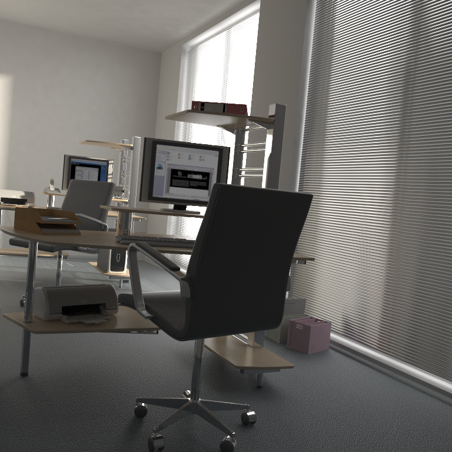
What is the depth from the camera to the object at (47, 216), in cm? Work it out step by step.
Edge pixels: (14, 215), (77, 217)
Actual size across the view ~ 34.1 cm
Size in pixels = sqrt((77 - 14)**2 + (217 - 215)**2) = 63 px
Focal length ~ 520 px
Distance from the camera = focal length * actual size / size in pixels = 520 * 34.1 / 63 = 281.5 cm
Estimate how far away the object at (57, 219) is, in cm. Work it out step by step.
Edge pixels: (46, 219), (69, 219)
Actual size across the view ~ 12.0 cm
Size in pixels = 69 - 46 = 23 px
Distance from the camera = focal length * actual size / size in pixels = 520 * 12.0 / 23 = 271.3 cm
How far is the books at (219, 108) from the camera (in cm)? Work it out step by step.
Edge pixels: (191, 106), (247, 110)
Actual size across the view ~ 33.8 cm
Size in pixels = sqrt((247 - 191)**2 + (110 - 106)**2) = 56 px
Distance from the camera = focal length * actual size / size in pixels = 520 * 33.8 / 56 = 313.9 cm
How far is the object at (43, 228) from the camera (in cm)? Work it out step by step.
Edge pixels: (13, 226), (79, 230)
Actual size across the view ~ 35.4 cm
Size in pixels = sqrt((79 - 13)**2 + (230 - 226)**2) = 66 px
Distance from the camera = focal length * actual size / size in pixels = 520 * 35.4 / 66 = 278.9 cm
